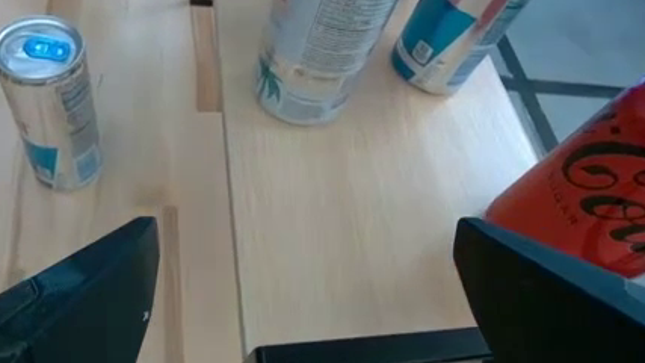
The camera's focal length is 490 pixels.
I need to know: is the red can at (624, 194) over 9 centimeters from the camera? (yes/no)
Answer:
yes
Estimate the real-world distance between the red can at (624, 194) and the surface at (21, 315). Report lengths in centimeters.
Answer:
20.4
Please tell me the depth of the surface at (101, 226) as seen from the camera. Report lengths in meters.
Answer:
0.365
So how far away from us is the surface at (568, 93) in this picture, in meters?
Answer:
2.005
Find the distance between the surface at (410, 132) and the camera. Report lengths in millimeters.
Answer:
304
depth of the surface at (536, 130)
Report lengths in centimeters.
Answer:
184.5
